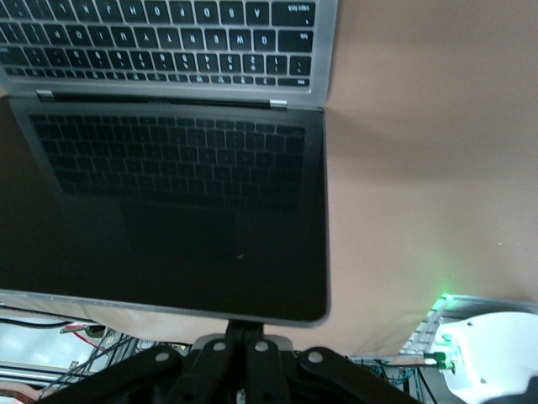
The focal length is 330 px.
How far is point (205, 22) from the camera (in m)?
0.24
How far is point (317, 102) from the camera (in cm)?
28.1
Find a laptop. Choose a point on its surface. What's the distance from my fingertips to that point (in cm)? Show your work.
Where the fingertips would meet: pixel (249, 321), depth: about 16.4 cm
Laptop: pixel (169, 117), depth: about 27.2 cm
Ahead = object depth - fingertip depth = 27.2 - 16.4 = 10.8 cm
Right of the fingertips: about -7.4 cm
Down from the fingertips: about -13.2 cm
Total distance = sqrt(ahead^2 + right^2 + down^2) = sqrt(10.8^2 + (-7.4)^2 + (-13.2)^2) = 18.6 cm
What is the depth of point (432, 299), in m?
0.48
